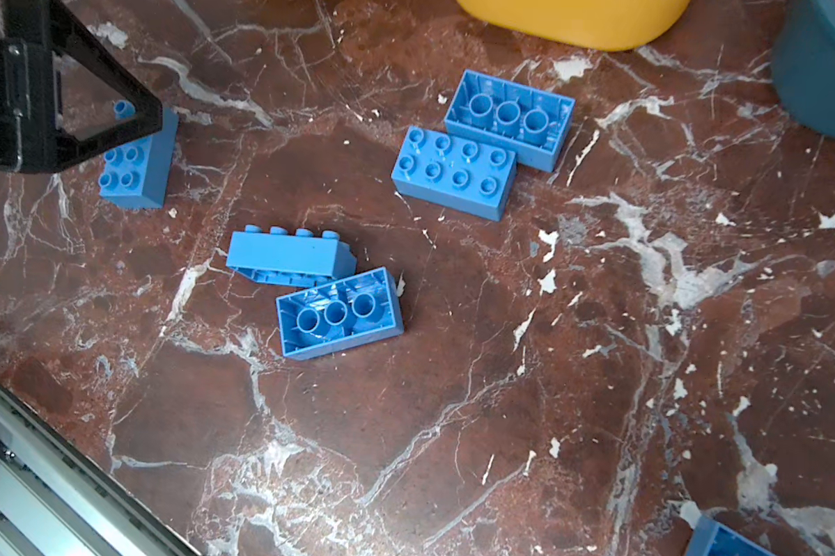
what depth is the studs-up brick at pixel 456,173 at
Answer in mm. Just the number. 255
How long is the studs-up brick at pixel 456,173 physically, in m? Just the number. 0.065
